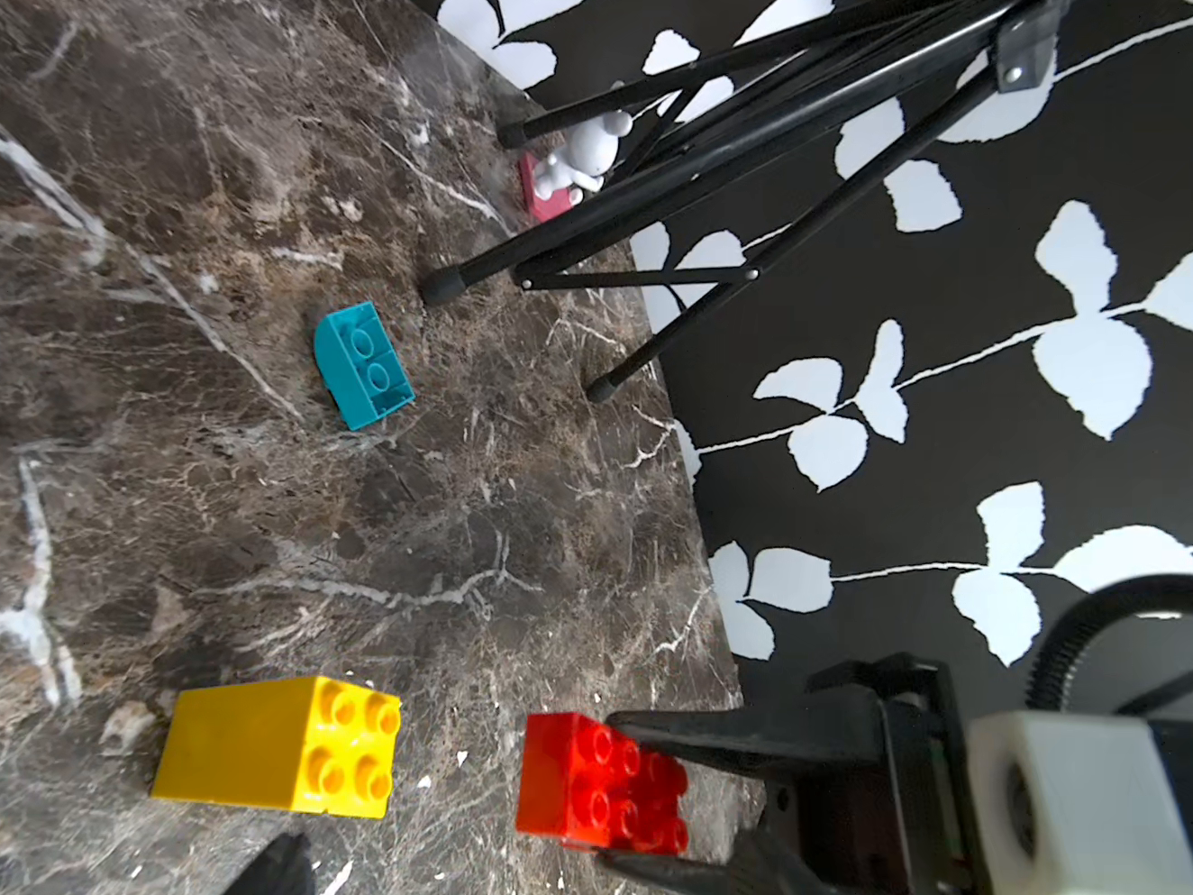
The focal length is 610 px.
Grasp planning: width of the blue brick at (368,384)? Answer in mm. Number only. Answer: 37
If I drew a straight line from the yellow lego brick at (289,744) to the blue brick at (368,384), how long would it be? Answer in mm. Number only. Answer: 168
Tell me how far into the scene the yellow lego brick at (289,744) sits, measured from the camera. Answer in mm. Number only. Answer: 160
